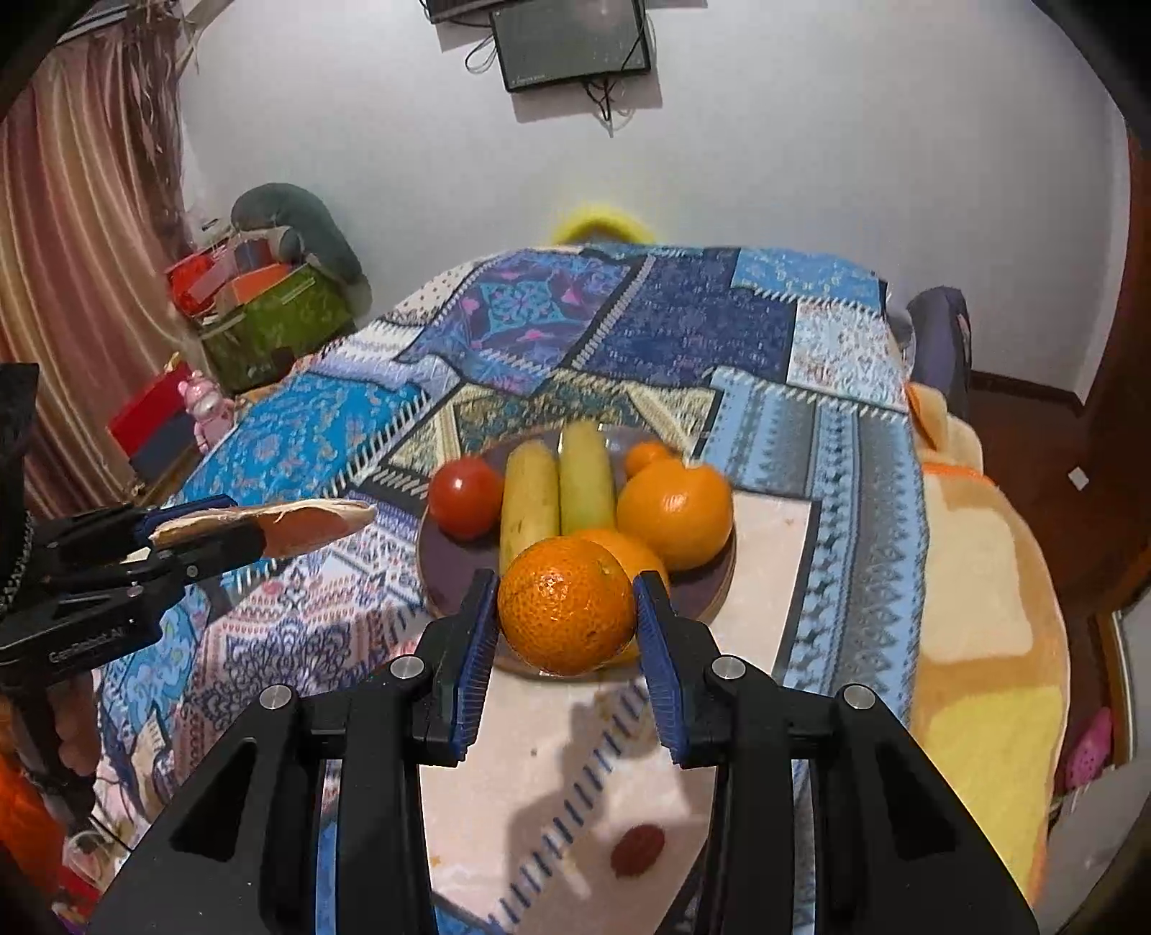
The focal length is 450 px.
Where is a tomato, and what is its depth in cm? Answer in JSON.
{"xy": [465, 491], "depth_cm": 26.2}
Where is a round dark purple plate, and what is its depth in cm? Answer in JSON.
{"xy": [445, 563], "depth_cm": 26.5}
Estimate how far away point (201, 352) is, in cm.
123.9
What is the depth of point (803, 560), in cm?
23.7
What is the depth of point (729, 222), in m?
1.068
